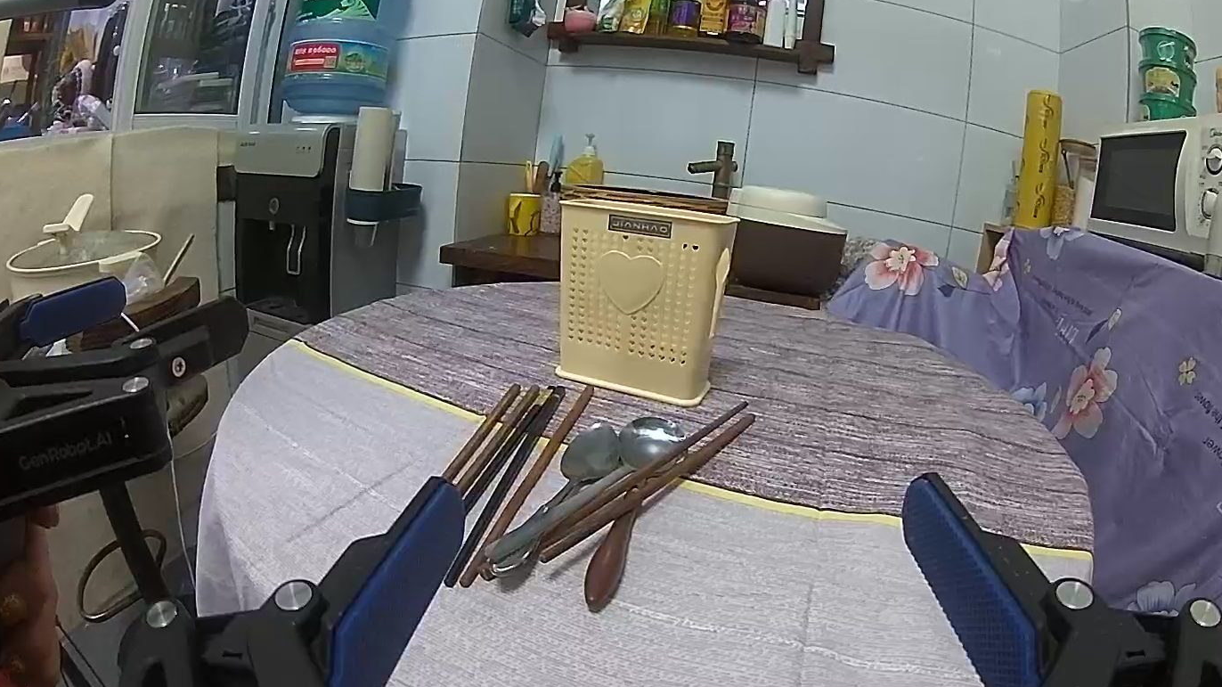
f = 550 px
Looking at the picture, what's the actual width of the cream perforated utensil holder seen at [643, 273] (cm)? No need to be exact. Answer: I'd put it at 14 cm.
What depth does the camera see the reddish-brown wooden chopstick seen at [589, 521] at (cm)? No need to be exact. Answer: About 27 cm from the camera.
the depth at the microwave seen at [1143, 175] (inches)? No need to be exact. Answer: The camera is 29 in from the microwave seen at [1143, 175].
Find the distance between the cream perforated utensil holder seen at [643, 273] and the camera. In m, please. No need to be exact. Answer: Its depth is about 0.43 m.
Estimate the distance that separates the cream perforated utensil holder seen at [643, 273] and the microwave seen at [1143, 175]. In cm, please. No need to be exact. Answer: Close to 100 cm.
